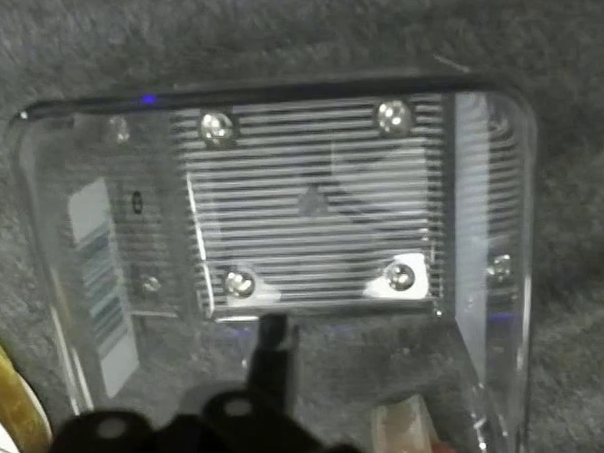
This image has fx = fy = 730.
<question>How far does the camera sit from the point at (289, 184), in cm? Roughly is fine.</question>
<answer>21 cm.</answer>
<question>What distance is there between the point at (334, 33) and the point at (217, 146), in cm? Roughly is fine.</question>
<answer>4 cm.</answer>
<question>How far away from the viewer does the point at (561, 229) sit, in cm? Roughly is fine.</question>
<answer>22 cm.</answer>
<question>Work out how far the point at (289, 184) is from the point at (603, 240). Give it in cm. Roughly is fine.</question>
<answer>10 cm.</answer>
